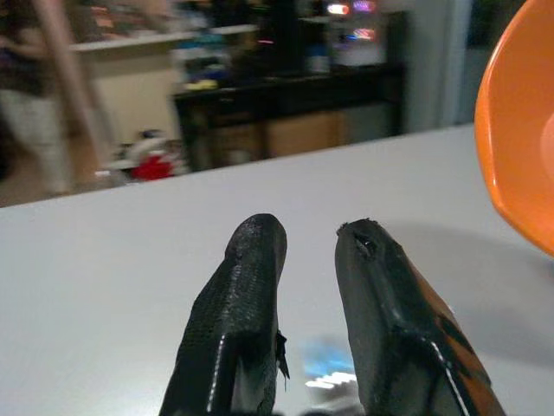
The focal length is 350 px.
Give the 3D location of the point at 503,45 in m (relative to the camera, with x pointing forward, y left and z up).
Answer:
(0.203, -0.130, 0.095)

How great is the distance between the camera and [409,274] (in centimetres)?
6.9

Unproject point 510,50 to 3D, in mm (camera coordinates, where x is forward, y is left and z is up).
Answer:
(205, -135, 93)

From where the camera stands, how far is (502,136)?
0.20 m

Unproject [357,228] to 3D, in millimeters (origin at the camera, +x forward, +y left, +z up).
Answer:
(81, -18, -5)

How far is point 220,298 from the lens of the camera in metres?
0.06

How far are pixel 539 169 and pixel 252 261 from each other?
20.8 cm

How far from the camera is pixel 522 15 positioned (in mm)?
202

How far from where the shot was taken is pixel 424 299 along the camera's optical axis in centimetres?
6.4

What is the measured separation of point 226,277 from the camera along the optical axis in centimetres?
6.9

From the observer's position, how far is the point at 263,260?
0.07 metres

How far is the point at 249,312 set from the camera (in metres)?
0.06

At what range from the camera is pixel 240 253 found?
0.07 metres
